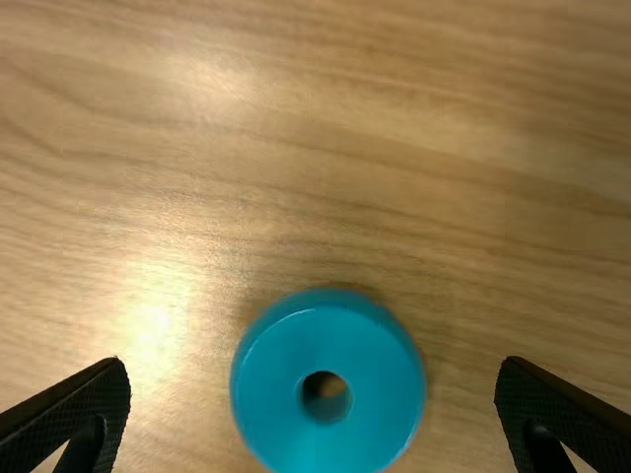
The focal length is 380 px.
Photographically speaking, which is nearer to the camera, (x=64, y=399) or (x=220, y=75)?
(x=64, y=399)

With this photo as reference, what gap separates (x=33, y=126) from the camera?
0.459 feet

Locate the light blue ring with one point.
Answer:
[277,395]

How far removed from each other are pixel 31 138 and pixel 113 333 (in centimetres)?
7.9

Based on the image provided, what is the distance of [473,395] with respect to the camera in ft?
0.43

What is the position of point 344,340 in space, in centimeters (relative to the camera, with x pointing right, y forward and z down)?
(1.1, 11.5, 3.1)

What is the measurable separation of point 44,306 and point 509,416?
0.16 meters

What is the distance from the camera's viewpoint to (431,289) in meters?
0.13

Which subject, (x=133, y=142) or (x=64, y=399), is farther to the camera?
(x=133, y=142)

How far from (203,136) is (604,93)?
0.14 meters

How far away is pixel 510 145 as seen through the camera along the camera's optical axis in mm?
129

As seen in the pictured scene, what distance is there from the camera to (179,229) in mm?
137

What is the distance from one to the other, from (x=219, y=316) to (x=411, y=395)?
70mm

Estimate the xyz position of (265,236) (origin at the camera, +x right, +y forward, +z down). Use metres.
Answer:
(-0.015, 0.135, -0.001)

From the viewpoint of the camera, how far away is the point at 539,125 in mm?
128

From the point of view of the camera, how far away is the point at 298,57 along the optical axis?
13.3 cm

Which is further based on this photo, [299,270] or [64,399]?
[299,270]

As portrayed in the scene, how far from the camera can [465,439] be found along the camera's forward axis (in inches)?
5.21
